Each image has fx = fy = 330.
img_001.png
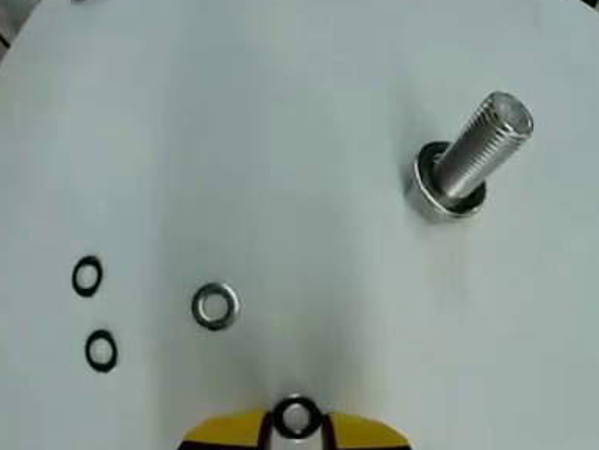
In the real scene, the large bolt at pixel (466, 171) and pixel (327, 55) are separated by 5 in, point to point.
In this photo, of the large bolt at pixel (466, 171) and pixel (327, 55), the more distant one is pixel (327, 55).
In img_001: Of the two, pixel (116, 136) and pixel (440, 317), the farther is pixel (116, 136).
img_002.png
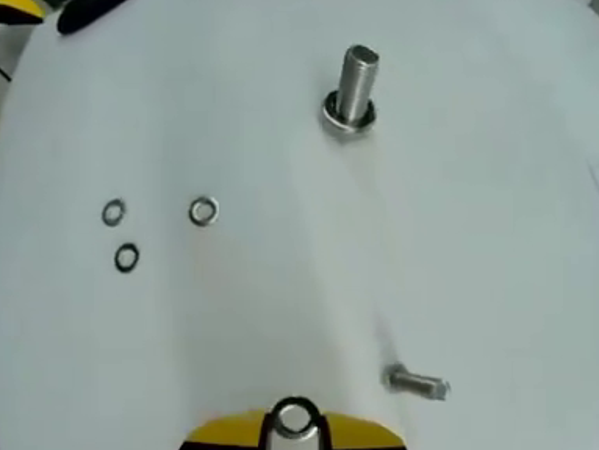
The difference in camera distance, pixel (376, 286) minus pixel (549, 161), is -2 in.
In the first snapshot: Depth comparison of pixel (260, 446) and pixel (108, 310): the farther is pixel (108, 310).
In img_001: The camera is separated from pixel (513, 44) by 8 in.
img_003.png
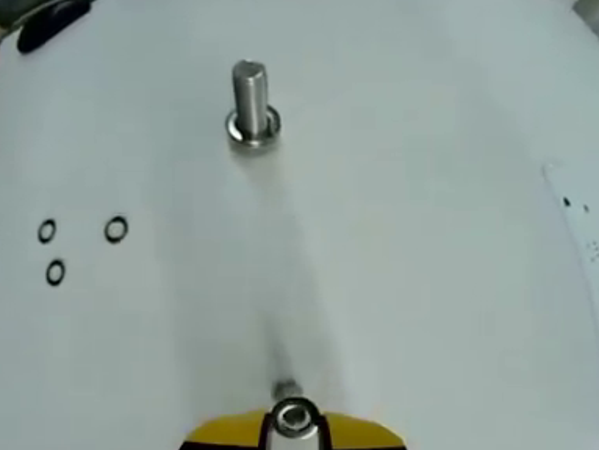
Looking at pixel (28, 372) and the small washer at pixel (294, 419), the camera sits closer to the small washer at pixel (294, 419).
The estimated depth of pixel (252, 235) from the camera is 8 in.
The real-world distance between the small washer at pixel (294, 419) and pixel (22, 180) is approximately 11 in.
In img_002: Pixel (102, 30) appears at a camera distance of 11 in.
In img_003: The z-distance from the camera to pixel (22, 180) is 8 in.
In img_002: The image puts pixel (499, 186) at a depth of 8 in.
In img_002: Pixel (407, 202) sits 8 in from the camera.
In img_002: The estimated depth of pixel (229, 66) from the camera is 10 in.
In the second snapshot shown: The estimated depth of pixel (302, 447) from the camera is 6 in.
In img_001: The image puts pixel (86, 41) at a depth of 7 in.
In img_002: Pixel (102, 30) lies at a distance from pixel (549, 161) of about 18 in.
